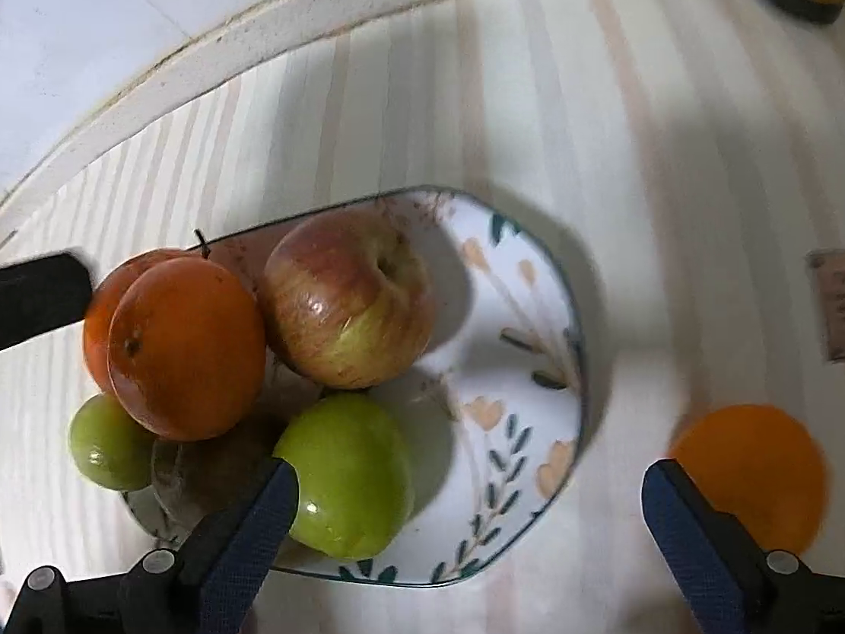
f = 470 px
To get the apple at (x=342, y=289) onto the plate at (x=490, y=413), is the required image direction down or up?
down
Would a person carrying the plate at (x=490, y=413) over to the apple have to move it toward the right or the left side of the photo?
left
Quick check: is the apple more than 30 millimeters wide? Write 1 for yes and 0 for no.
1
